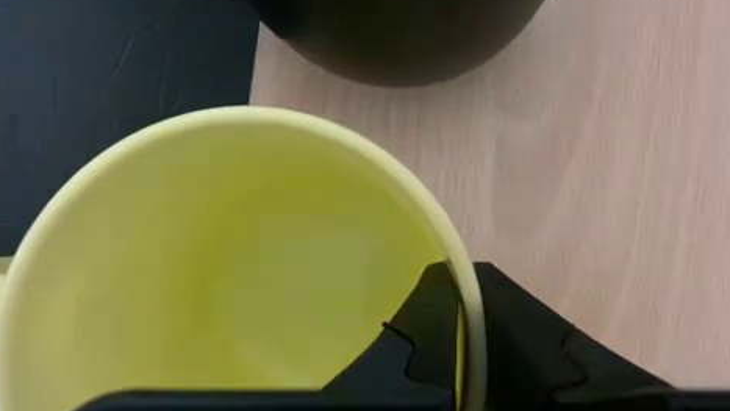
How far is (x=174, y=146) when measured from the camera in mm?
94

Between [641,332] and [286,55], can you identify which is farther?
[286,55]

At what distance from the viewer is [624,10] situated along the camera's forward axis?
0.173 m

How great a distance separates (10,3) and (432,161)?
0.757 ft

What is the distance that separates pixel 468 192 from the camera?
0.174 metres

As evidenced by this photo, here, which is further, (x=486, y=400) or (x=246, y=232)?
(x=246, y=232)

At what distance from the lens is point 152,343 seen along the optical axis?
123 mm

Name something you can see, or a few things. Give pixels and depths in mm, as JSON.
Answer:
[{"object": "yellow mug", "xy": [222, 303], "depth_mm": 139}]

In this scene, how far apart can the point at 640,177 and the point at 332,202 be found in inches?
4.34

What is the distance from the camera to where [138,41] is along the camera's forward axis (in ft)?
0.814

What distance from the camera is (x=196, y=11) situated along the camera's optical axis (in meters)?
0.246

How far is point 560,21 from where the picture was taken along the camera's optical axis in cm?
17.7

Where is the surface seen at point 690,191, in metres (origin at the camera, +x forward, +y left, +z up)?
(0.162, -0.111, 0.005)

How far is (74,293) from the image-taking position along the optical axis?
4.09 inches

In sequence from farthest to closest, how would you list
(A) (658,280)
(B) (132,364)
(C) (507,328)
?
(A) (658,280) → (B) (132,364) → (C) (507,328)

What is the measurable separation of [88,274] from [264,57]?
0.371 ft

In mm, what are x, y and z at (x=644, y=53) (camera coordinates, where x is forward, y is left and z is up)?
(170, -100, 54)

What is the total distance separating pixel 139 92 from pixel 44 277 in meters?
0.169
